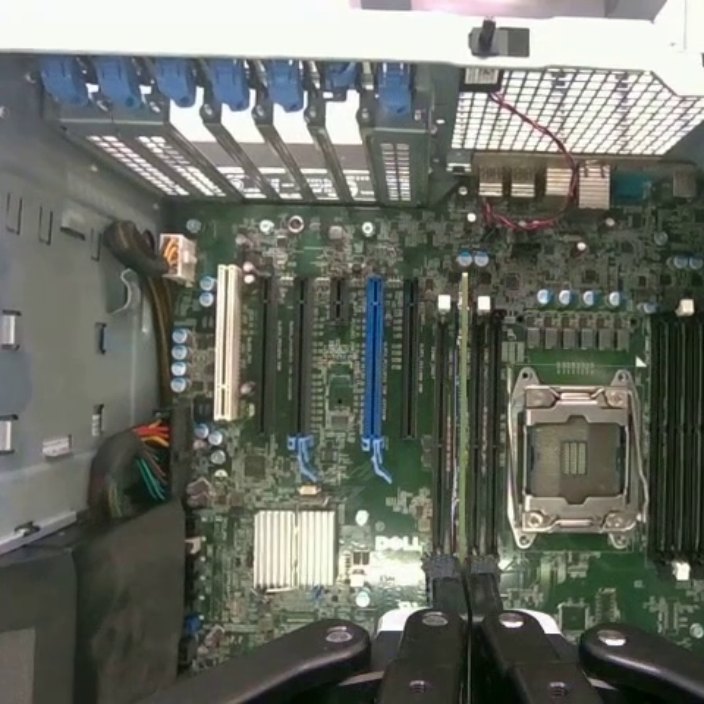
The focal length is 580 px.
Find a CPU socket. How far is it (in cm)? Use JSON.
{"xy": [574, 473], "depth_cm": 33.2}
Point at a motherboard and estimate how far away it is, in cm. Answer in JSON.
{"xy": [414, 387], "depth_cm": 33.3}
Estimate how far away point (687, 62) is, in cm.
20.1
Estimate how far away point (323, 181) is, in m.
0.295
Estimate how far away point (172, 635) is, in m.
0.291
